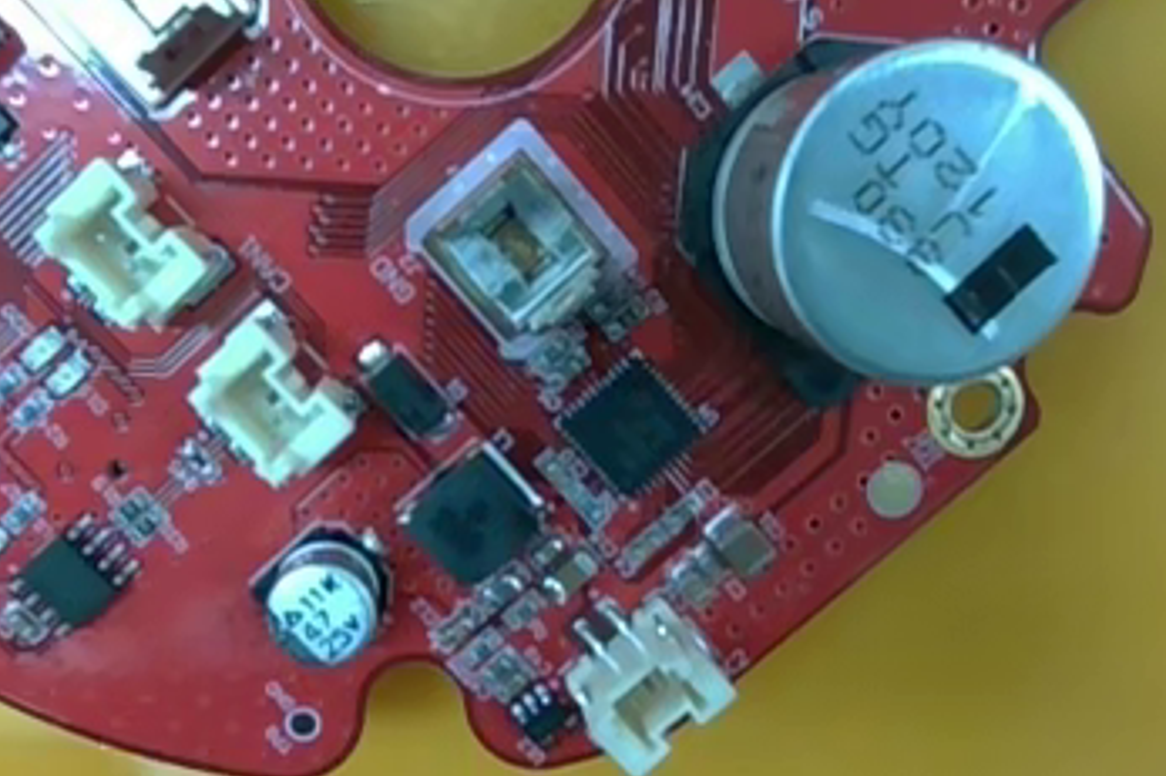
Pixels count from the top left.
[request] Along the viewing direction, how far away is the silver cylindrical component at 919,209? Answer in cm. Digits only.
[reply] 6.1
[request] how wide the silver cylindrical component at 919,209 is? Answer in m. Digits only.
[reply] 0.019
